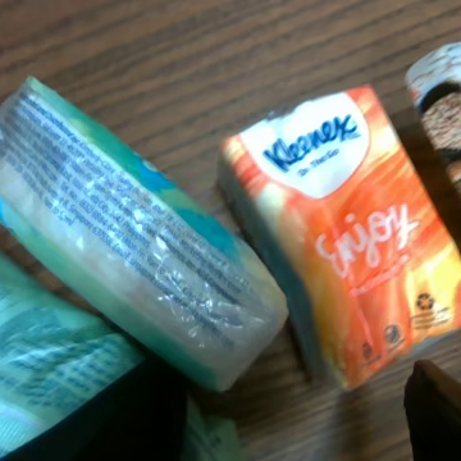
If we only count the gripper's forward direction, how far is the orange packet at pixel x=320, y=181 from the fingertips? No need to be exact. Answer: ~3 cm
